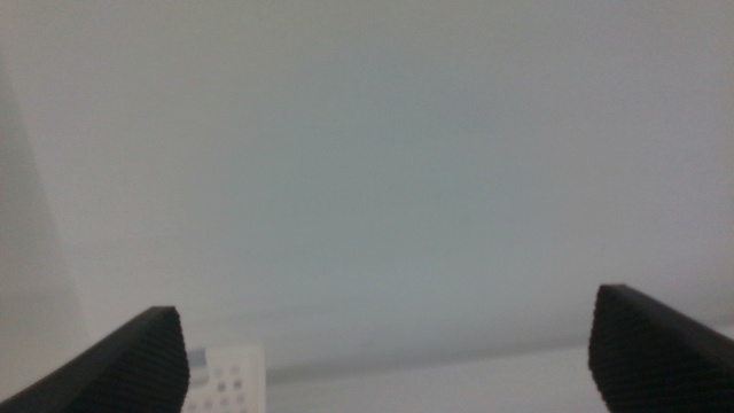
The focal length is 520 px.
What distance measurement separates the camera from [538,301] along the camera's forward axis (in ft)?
2.28

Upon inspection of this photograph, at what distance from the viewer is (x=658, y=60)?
58.3 centimetres

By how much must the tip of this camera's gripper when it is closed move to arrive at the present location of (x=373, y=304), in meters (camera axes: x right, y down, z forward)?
(-0.003, 0.096, 0.562)

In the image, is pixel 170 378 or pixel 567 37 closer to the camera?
pixel 170 378

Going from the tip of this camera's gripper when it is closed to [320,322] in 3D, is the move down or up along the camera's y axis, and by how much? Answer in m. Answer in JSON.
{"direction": "down", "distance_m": 0.120}

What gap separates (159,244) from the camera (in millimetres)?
615

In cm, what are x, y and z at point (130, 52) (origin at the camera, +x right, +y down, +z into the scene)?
(-24.7, -16.1, 53.1)

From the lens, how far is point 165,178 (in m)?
0.59

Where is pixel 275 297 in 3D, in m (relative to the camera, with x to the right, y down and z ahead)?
(-0.124, 0.112, 0.662)

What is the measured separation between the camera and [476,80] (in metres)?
0.58

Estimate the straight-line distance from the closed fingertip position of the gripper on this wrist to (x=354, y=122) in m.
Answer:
0.48

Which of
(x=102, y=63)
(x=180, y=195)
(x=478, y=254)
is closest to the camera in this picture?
(x=102, y=63)

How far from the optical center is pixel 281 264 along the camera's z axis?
644mm

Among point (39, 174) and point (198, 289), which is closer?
point (39, 174)

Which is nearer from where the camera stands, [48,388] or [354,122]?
[48,388]

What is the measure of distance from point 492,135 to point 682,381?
0.55 metres

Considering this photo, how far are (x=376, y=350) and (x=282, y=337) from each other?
129 millimetres

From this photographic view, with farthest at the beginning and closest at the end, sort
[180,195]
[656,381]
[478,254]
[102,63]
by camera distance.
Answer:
[478,254], [180,195], [102,63], [656,381]

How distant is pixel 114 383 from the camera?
87mm

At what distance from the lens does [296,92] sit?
1.849ft

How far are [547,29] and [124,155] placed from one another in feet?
1.57

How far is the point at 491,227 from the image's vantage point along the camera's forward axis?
652mm

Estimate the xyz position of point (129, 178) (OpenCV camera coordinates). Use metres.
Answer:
(-0.271, -0.035, 0.581)

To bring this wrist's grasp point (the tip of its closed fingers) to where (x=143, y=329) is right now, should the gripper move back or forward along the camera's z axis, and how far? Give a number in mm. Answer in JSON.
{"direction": "back", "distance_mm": 21}

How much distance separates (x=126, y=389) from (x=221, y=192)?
1.762 ft

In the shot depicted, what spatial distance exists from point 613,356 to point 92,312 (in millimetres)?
681

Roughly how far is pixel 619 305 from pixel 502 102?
0.52 metres
